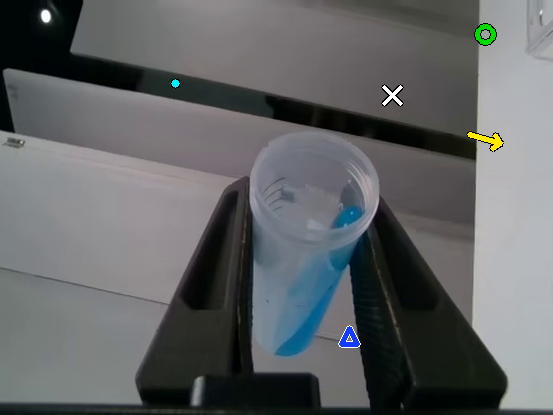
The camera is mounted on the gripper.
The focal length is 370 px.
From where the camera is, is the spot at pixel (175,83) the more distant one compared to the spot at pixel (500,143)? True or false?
True.

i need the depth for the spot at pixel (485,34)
About 16.8 in.

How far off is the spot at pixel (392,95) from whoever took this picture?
About 60.0 in.

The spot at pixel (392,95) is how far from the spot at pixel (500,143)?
About 49.5 in.

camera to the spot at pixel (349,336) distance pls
About 42.2 in.

